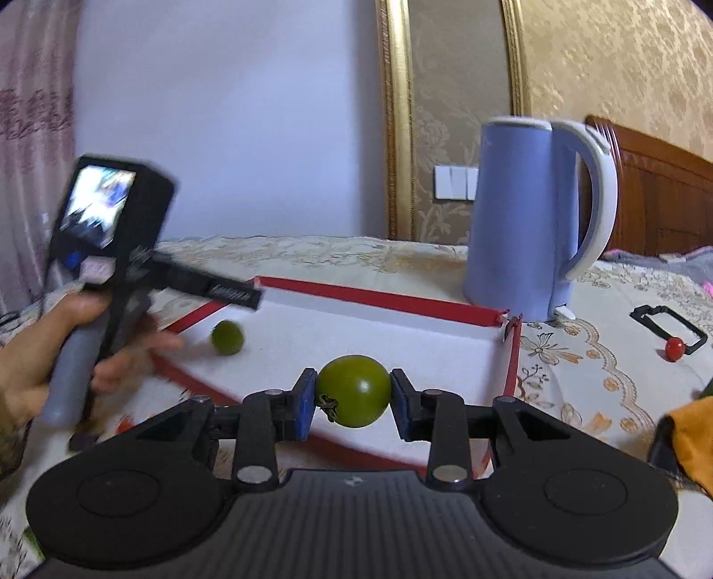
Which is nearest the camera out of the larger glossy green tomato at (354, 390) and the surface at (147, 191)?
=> larger glossy green tomato at (354, 390)
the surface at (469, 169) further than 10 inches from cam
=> Yes.
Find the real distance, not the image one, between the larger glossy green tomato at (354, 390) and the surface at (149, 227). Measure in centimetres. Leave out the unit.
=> 16
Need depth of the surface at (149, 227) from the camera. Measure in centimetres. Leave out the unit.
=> 18
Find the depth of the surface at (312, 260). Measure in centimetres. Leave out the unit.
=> 57
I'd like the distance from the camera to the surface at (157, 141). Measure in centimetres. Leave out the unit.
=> 91
